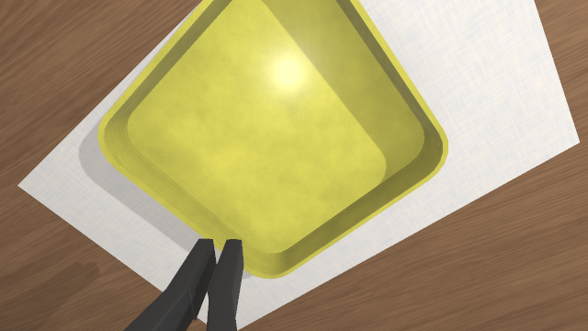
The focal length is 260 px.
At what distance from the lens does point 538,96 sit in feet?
0.715

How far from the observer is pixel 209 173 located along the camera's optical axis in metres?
0.240

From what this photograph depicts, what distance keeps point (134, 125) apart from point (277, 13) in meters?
0.152

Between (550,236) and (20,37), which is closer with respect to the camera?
(20,37)

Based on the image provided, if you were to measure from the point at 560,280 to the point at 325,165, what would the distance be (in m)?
0.329

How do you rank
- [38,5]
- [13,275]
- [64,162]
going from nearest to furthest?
1. [38,5]
2. [64,162]
3. [13,275]

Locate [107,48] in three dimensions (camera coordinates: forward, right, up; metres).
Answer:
(0.201, -0.146, 0.092)

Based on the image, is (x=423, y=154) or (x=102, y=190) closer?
(x=423, y=154)

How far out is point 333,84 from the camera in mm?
209

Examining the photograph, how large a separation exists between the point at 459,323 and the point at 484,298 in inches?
1.95

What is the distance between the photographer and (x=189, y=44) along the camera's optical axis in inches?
7.54

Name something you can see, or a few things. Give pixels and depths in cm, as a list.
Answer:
- tray (275, 128): 22.4 cm

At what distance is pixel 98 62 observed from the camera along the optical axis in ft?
0.673

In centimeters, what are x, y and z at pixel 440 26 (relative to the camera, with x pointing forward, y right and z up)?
(19.6, 11.2, 10.7)

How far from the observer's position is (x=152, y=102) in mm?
214

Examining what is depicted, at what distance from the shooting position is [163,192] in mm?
222

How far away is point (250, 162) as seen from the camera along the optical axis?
236 millimetres

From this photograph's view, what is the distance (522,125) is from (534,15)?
88mm
